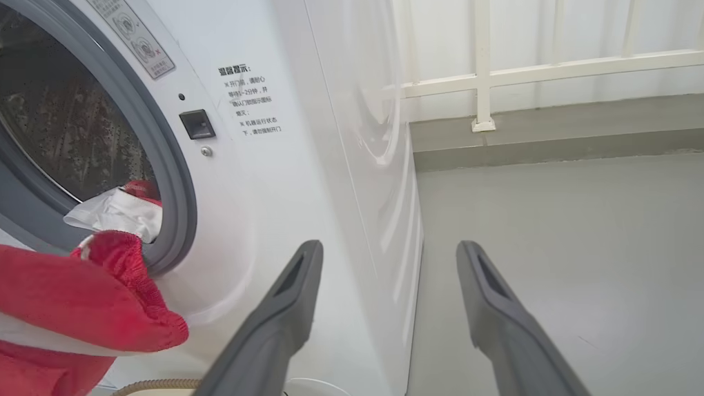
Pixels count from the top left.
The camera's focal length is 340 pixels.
<question>How far off is the spot at pixel (667, 176) from whoever took this picture?</question>
<answer>83.2 cm</answer>
<question>How far off is the spot at pixel (438, 329) from whoever took this picture?</question>
<answer>61.2 cm</answer>
<question>Could you work out the distance between the spot at pixel (438, 329) and the spot at pixel (223, 240)?</question>
<answer>44.3 cm</answer>
